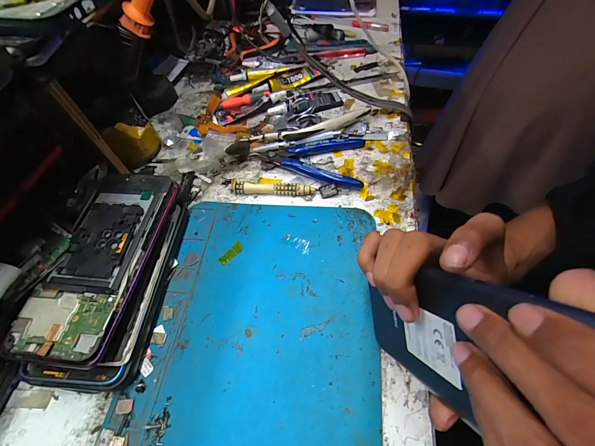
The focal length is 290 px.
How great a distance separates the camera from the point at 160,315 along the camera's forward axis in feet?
0.83

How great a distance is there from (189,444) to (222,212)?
198 mm

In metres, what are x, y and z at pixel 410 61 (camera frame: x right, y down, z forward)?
(0.410, -0.586, 1.054)

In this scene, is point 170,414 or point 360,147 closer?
point 170,414

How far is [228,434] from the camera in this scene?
0.21 metres

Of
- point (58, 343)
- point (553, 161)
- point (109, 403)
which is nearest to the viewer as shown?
point (58, 343)

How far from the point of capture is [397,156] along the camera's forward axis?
13.03 inches

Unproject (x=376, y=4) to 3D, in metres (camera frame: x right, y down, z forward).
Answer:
(0.142, -0.395, 0.526)

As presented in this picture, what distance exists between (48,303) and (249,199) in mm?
188

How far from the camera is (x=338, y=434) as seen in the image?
19.9 cm

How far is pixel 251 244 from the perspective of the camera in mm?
287

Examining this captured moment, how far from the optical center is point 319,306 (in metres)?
0.25

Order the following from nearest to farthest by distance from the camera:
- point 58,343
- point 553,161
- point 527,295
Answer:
point 527,295
point 58,343
point 553,161

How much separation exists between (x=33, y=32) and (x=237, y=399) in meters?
0.27

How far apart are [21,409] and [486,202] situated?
0.87m

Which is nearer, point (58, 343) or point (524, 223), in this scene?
point (58, 343)

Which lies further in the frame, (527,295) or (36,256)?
(36,256)

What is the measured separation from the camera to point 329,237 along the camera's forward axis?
28.3 centimetres

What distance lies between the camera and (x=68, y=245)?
232 millimetres

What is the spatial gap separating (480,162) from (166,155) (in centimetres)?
66.8

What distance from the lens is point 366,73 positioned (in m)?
0.42

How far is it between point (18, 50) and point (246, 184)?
190mm

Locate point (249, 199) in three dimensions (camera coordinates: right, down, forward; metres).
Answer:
(-0.053, -0.025, 0.320)
